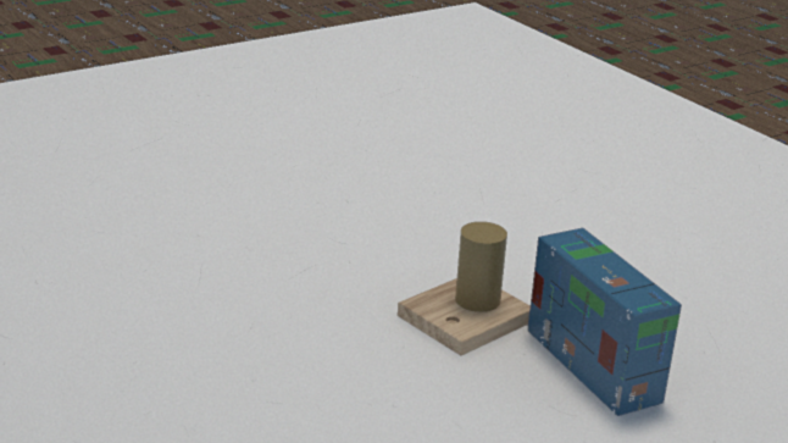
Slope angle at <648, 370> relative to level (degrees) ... 90
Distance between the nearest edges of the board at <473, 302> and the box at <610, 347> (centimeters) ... 0.6
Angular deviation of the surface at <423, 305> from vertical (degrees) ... 90
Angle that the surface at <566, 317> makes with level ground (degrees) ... 90
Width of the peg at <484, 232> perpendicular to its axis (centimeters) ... 3.0
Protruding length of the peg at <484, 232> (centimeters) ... 5.0
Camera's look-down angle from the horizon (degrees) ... 27
